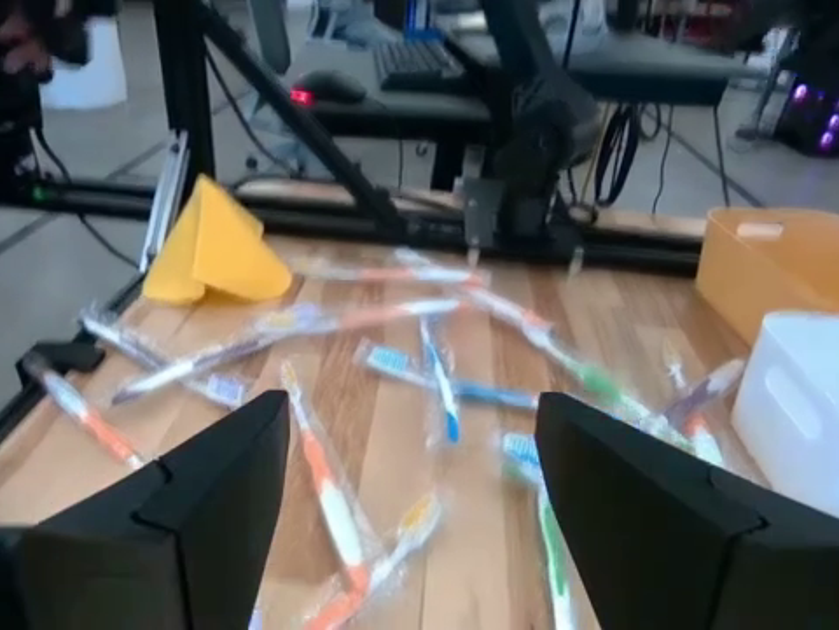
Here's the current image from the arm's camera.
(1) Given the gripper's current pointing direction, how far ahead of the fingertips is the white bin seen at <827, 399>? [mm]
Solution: approximately 181 mm
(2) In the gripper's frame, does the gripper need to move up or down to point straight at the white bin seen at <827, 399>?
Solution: down
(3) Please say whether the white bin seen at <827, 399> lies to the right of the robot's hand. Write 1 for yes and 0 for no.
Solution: 1
